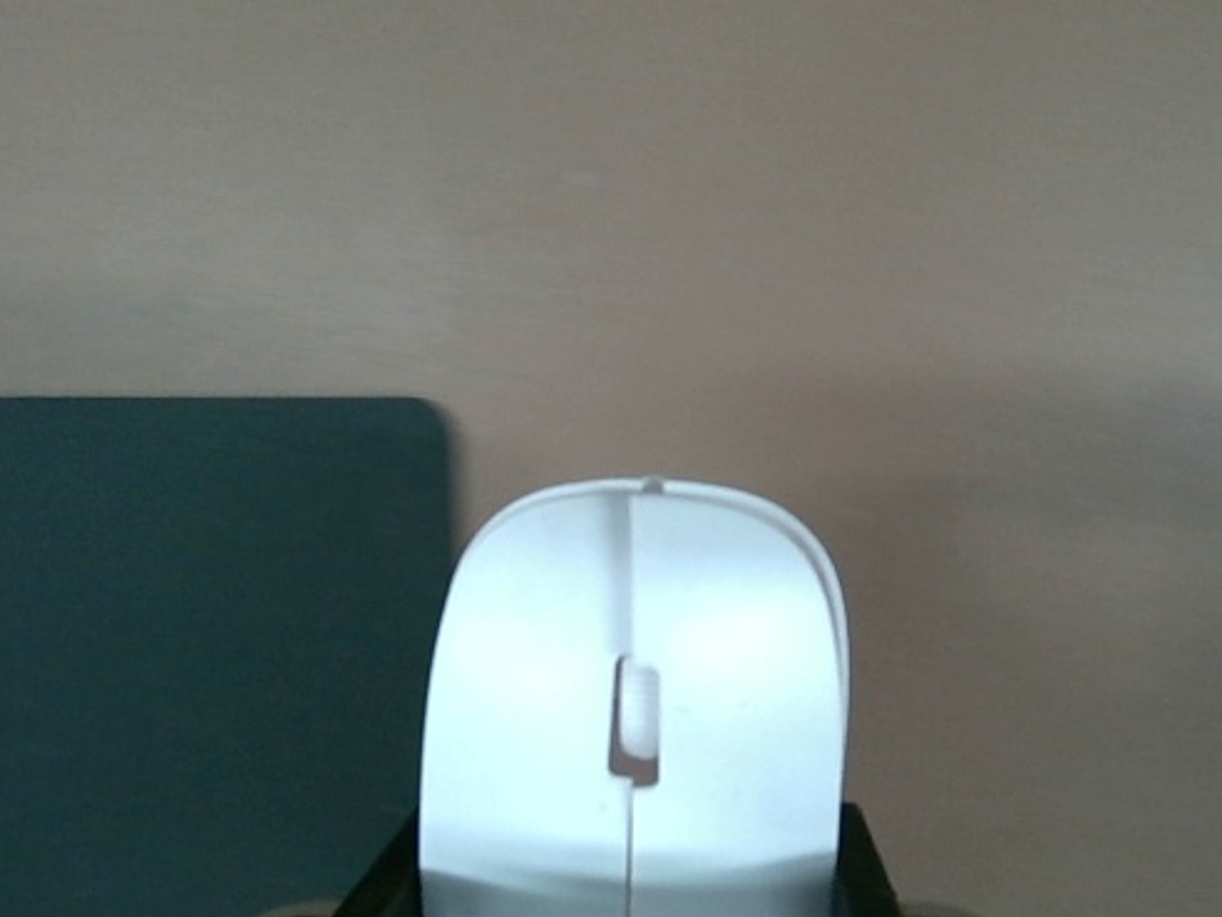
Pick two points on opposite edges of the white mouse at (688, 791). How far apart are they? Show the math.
Physical size ≈ 5.5 cm
Endpoints: (420, 791), (840, 791)
Apparent size = 840 - 420 = 420 px
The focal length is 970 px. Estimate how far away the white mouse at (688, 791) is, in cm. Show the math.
Distance from the camera = focal length · physical size / apparent size = 970 · 5.5 / 420 = 12.7 cm
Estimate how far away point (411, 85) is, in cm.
22.4
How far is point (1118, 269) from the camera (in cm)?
22.8
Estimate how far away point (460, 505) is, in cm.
23.9
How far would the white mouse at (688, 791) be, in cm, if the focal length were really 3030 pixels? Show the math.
Distance from the camera = focal length · physical size / apparent size = 3030 · 5.5 / 420 = 39.7 cm
